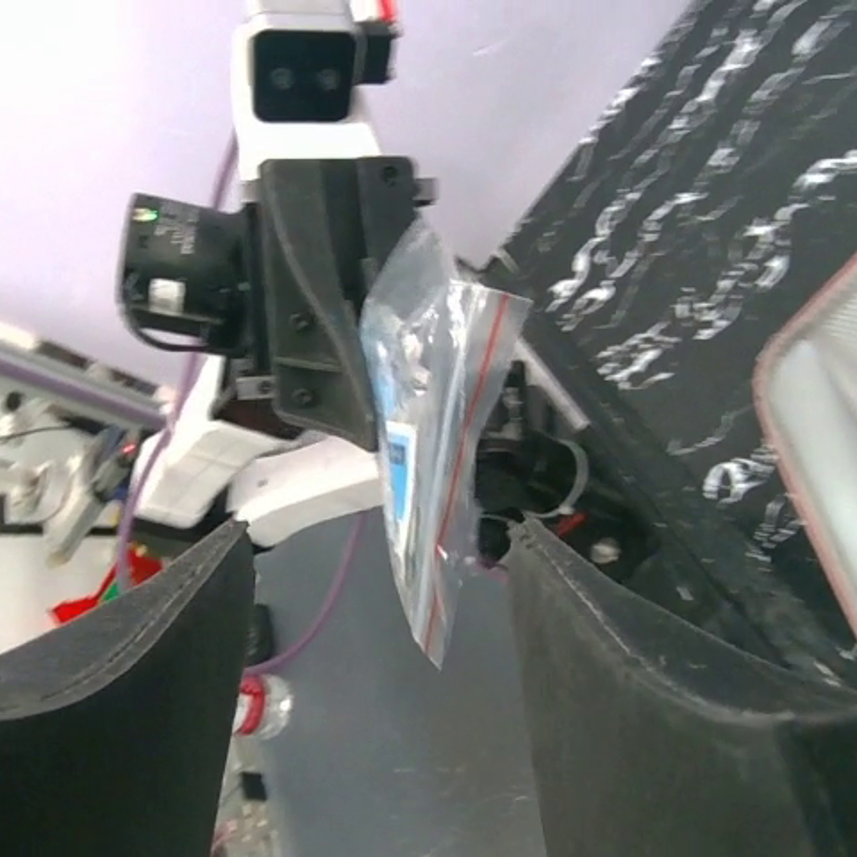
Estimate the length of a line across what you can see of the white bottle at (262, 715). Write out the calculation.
Real size ≈ 6.5 cm
Endpoints: (260, 738), (267, 676)
Size in pixels = √((267 − 260)² + (738 − 676)²) = 62 px
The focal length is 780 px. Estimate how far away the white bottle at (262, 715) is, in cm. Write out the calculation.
Depth = focal length × real size / size in pixels = 780 × 6.5 / 62 = 81.8 cm
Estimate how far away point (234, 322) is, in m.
0.381
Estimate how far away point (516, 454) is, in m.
0.521
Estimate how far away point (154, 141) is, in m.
0.664
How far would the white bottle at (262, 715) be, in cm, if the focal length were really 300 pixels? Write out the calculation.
Depth = focal length × real size / size in pixels = 300 × 6.5 / 62 = 31.5 cm
